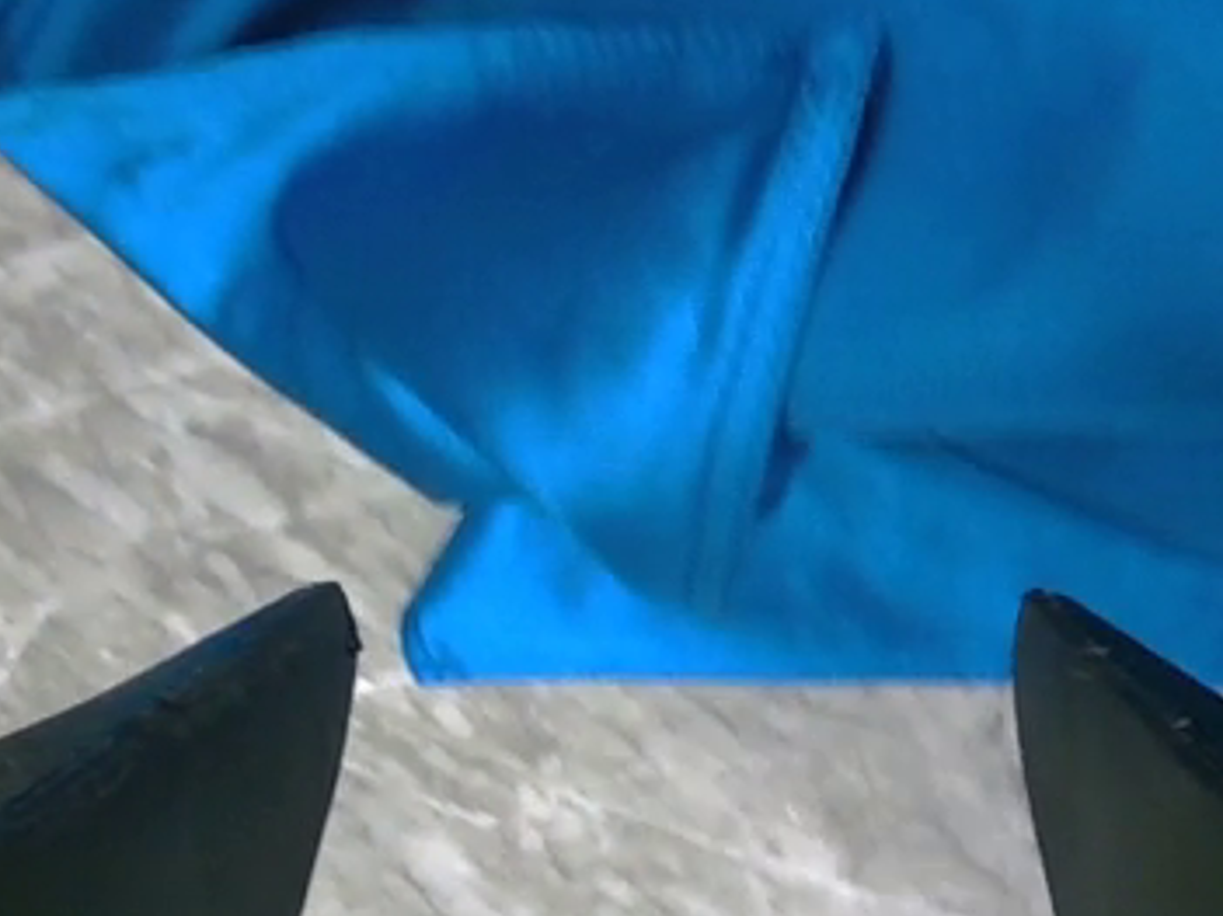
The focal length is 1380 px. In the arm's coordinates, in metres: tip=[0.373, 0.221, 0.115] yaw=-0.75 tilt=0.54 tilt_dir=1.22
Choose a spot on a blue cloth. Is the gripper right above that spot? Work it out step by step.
Blue cloth: at (879, 134)
Spot straight below the gripper: (721, 543)
Error right in the image: about 0.015 m
Error up in the image: about 0.048 m
Image right, in the arm's axes = (cos(yaw), sin(yaw)) = (cos(-0.75), sin(-0.75)) = (0.732, -0.682)
Image up, in the arm's axes = (-sin(yaw), cos(yaw)) = (0.682, 0.732)
Move = error right * image right + error up * image up = 0.015 * (0.732, -0.682) + 0.048 * (0.682, 0.732) = (0.044, 0.025) m
New position = tip + move = (0.373, 0.221) + (0.044, 0.025) = (0.417, 0.246) m
Distance to move = sqrt(0.044^2 + 0.025^2) = 0.051 m
Lined up (within 0.02 m)? 0.051 >= 0.02, so no
